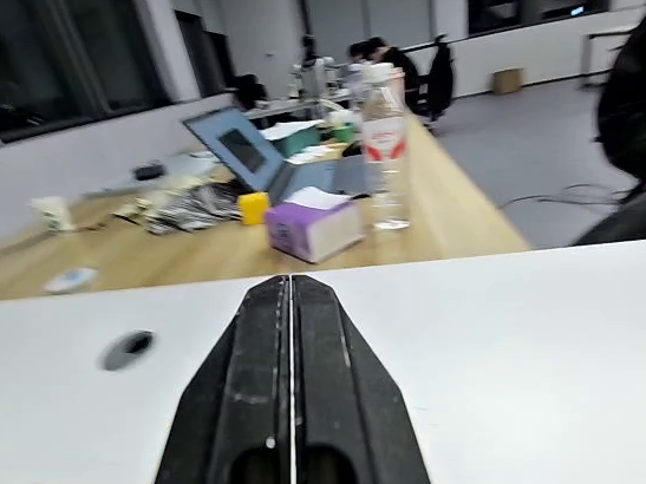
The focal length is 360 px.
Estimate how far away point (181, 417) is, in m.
0.06
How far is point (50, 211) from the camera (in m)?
0.93
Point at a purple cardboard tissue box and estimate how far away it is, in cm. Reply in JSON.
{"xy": [315, 223], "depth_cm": 49.3}
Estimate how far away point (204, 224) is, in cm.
72.8
